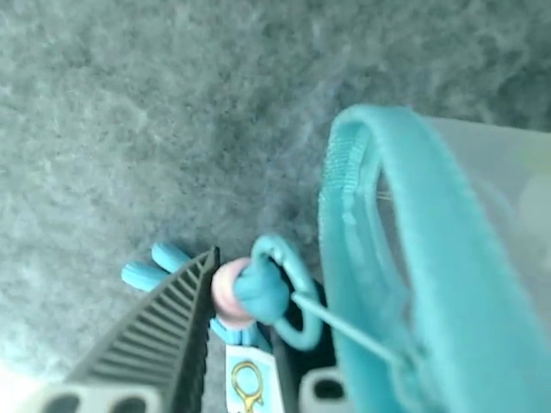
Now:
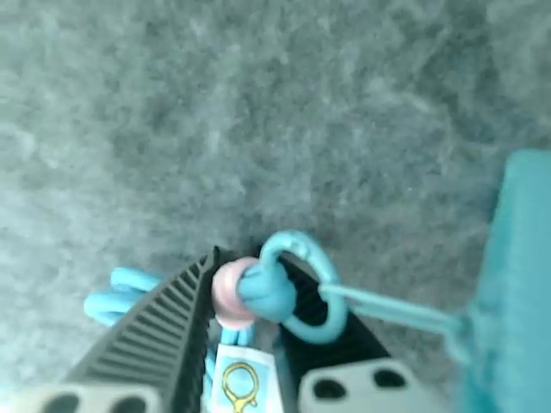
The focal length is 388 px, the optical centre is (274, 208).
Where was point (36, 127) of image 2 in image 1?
[150, 105]
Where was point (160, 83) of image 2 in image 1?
[270, 80]
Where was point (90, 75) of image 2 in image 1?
[210, 65]
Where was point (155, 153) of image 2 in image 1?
[252, 143]
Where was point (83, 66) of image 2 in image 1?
[206, 57]
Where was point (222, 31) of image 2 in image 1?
[334, 41]
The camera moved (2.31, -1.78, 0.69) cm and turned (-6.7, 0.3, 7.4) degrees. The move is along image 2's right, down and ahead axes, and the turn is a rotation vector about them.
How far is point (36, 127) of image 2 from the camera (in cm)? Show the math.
Same point in image 1: (150, 105)
Lens distortion: small
Corrected for the turn = (150, 105) rotated by (6.7, -0.3, -7.4) degrees = (127, 72)
Shift in x = 127 − 36 = 91 px
Pixels from centre = 127 − 274 = -147 px
Depth = (focal length × move right − pixels from centre × move ahead) ÷ shift = (388 × 2.31 − (-147) × 0.69) ÷ 91 = (896.28 − (-101.43)) ÷ 91 = 997.71 ÷ 91 = 11.0 cm
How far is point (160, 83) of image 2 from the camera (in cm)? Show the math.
Same point in image 1: (270, 80)
Lens distortion: small
Corrected for the turn = (270, 80) rotated by (6.7, -0.3, -7.4) degrees = (247, 29)
Shift in x = 247 − 160 = 87 px
Pixels from centre = 247 − 274 = -27 px
Depth = (focal length × move right − pixels from centre × move ahead) ÷ shift = (388 × 2.31 − (-27) × 0.69) ÷ 87 = (896.28 − (-18.63)) ÷ 87 = 914.91 ÷ 87 = 10.5 cm
